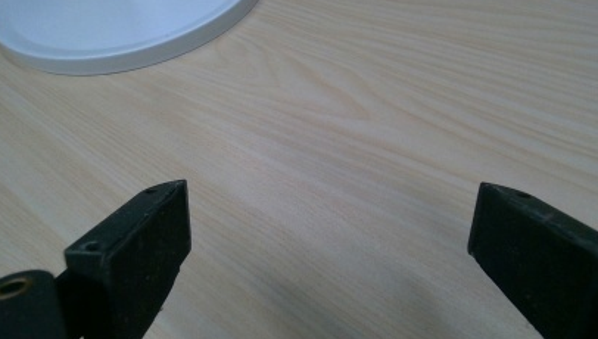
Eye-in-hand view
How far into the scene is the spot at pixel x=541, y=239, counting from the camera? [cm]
approx. 6.5 centimetres
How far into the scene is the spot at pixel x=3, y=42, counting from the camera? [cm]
approx. 21.0 centimetres
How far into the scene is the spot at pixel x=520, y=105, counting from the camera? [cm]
approx. 16.6 centimetres
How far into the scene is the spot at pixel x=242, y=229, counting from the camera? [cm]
approx. 13.8 centimetres
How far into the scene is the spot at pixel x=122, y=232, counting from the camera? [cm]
approx. 6.3 centimetres
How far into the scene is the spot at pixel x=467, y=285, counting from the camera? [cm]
approx. 11.9 centimetres
